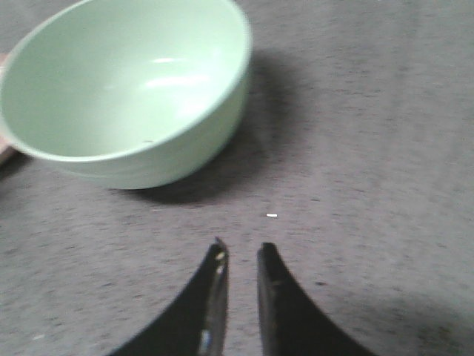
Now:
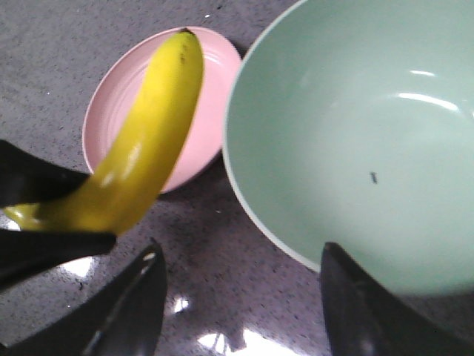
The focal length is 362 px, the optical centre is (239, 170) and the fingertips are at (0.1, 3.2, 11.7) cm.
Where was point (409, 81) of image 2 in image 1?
[159, 67]
